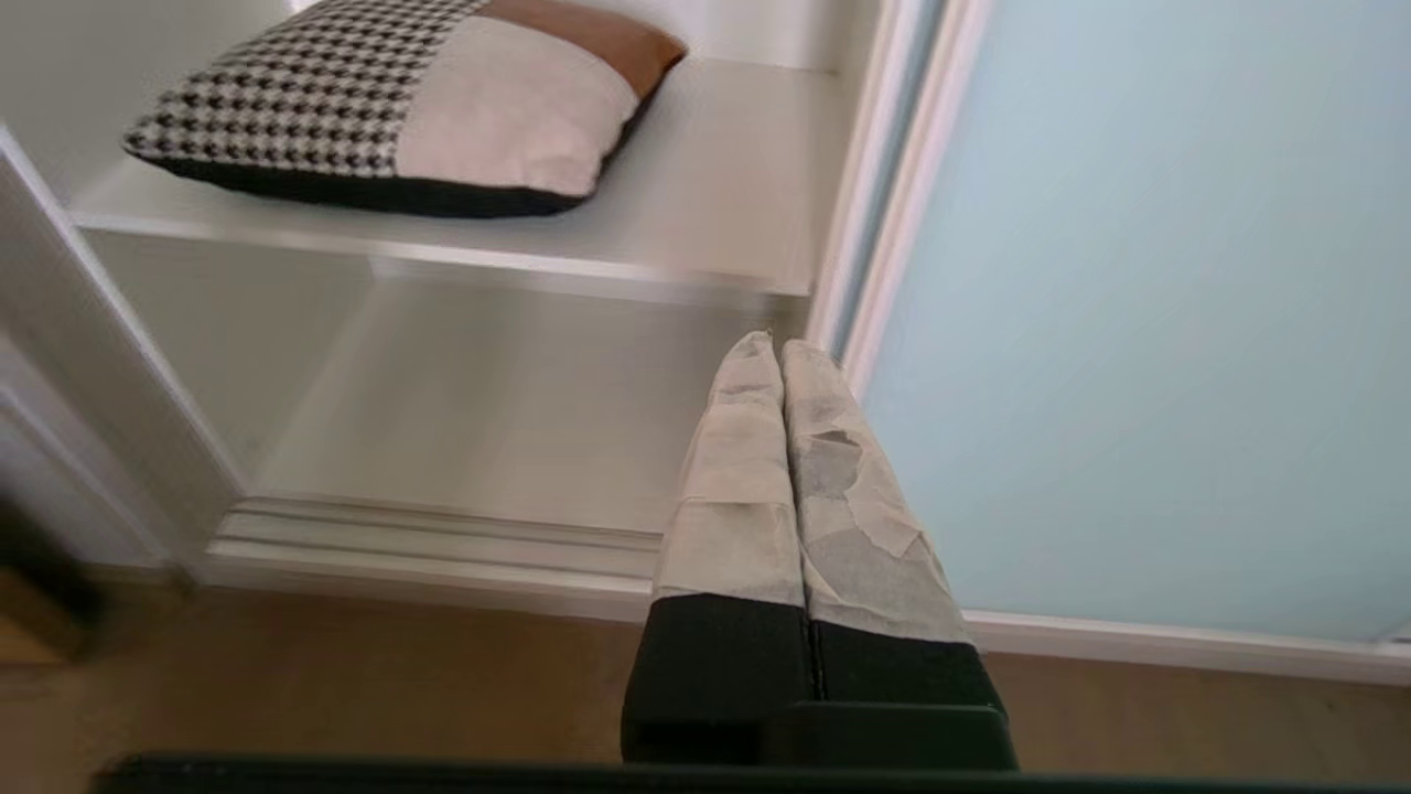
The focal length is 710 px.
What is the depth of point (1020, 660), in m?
1.064
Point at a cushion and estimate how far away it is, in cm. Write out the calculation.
Pixel: (453, 108)
Edges: (155, 108), (645, 108)
Apparent size = 645 - 155 = 490 px
Real size: about 43.6 cm
Distance from the camera = focal length * real size / apparent size = 710 * 43.6 / 490 = 63.2 cm
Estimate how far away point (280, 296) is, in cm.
98.2
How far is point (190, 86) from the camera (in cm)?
62.1
